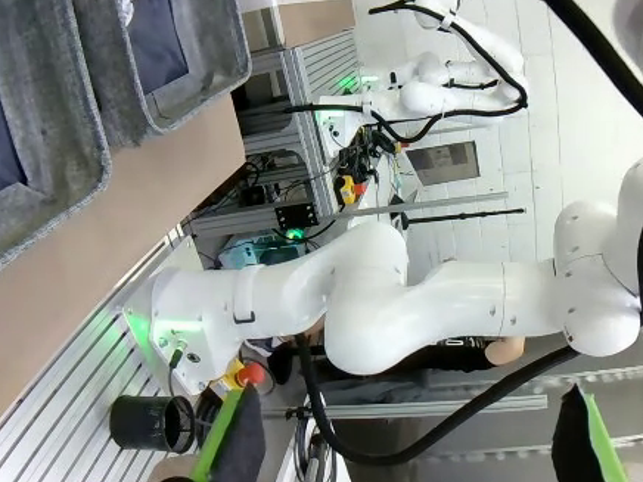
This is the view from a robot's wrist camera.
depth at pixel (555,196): 327.0 cm
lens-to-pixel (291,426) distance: 109.7 cm
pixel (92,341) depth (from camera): 68.7 cm
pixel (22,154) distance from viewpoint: 42.3 cm
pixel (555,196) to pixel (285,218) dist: 210.8 cm
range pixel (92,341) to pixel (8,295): 29.9 cm
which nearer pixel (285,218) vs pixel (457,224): pixel (285,218)
